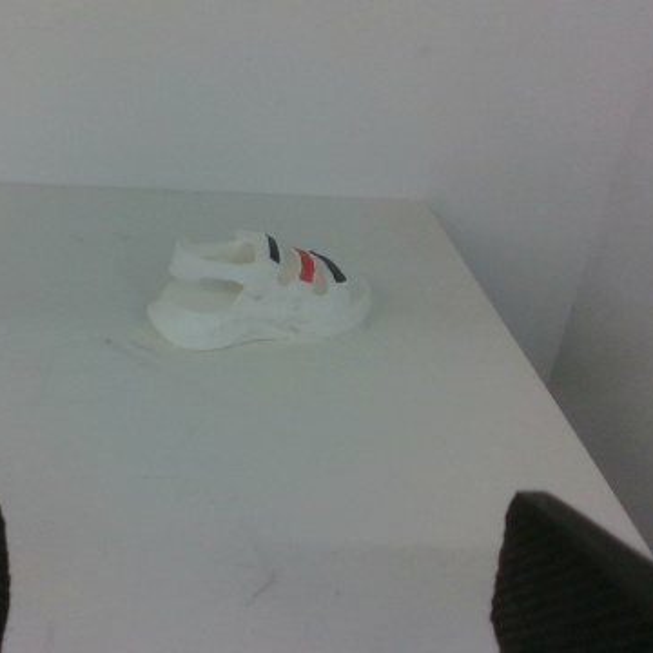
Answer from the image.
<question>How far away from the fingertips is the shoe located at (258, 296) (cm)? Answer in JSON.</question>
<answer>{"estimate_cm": 33.7}</answer>
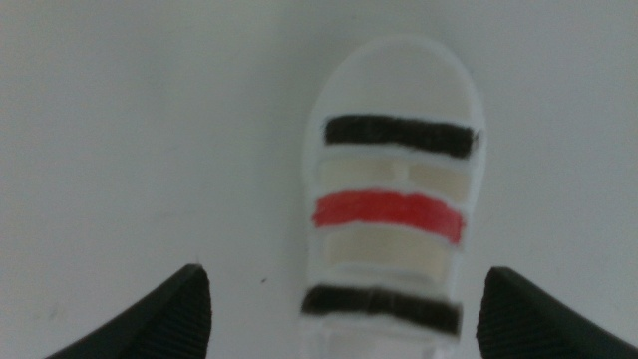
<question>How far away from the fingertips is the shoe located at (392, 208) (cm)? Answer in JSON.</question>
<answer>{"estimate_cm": 2.7}</answer>
